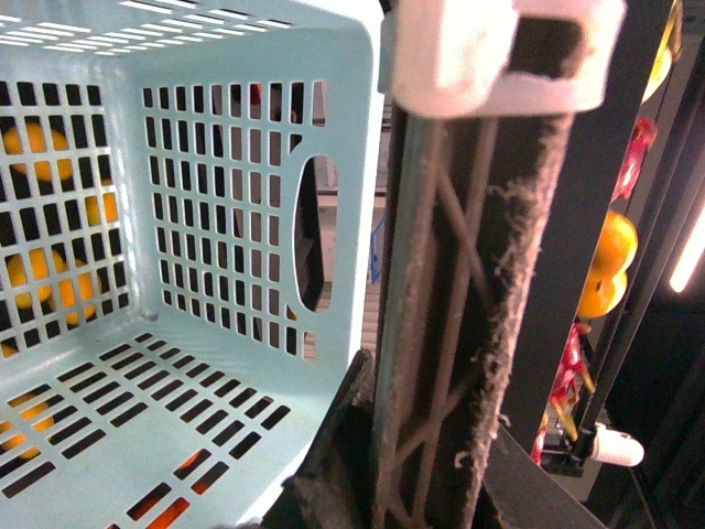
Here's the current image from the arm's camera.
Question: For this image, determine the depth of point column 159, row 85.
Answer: 30.5 centimeters.

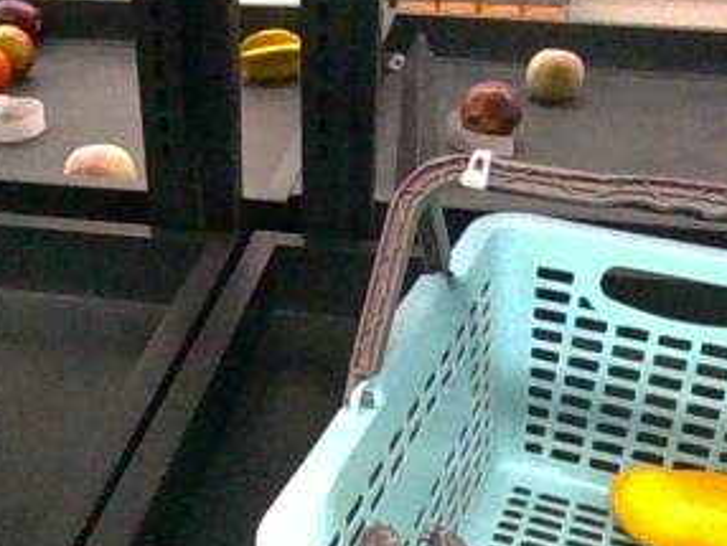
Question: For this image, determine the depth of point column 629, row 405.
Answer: 70.5 centimeters.

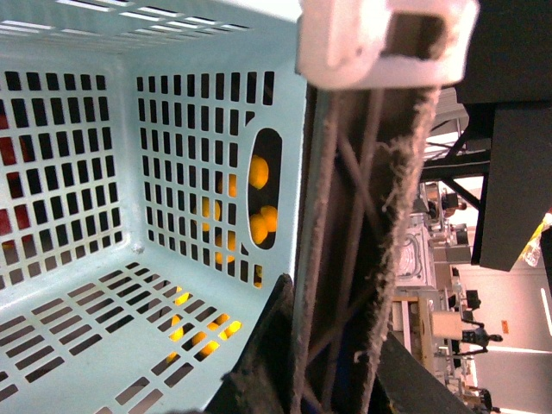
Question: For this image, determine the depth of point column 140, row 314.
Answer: 30.3 centimeters.

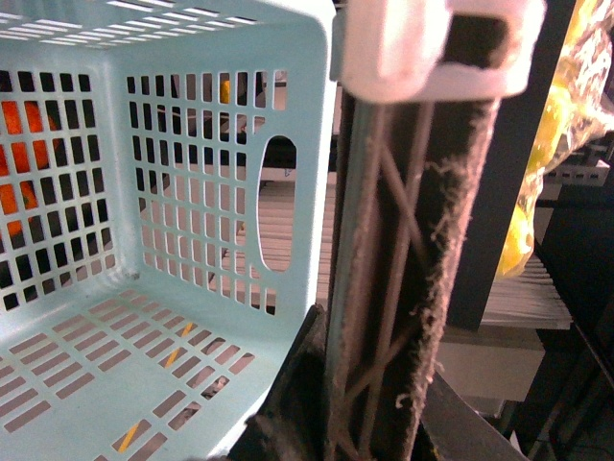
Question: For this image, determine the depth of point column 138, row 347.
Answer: 31.4 centimeters.

